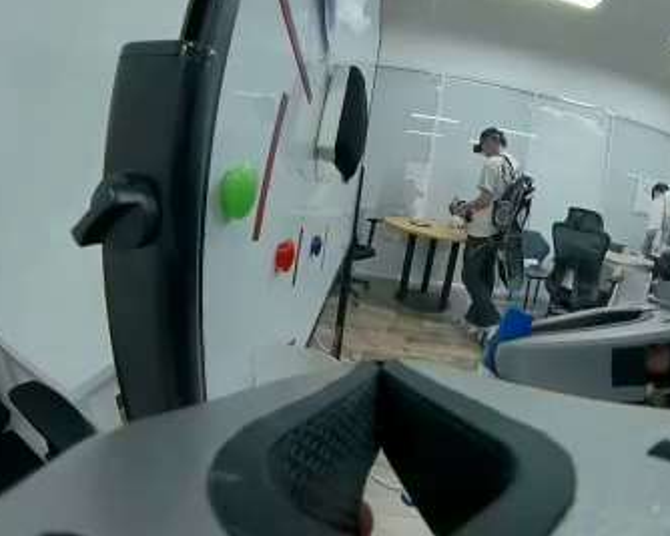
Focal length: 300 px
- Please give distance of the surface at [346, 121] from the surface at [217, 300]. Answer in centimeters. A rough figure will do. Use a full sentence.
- A string stretched from the surface at [346, 121] to the surface at [217, 300] would measure 25 cm.
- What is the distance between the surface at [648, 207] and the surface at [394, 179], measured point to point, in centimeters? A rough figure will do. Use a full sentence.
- The surface at [648, 207] and the surface at [394, 179] are 334 cm apart.
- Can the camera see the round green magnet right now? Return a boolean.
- true
